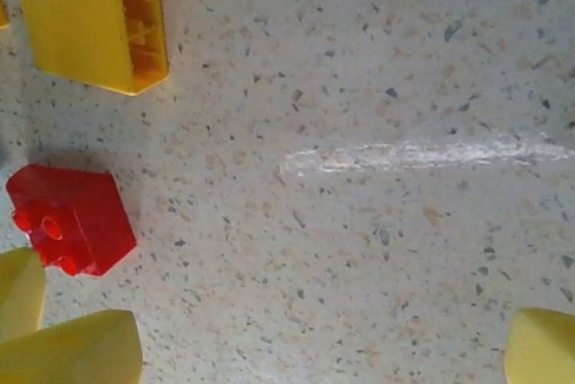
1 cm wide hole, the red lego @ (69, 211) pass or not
no
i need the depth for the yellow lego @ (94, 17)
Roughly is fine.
14 cm
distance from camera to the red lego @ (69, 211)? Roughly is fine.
18 cm
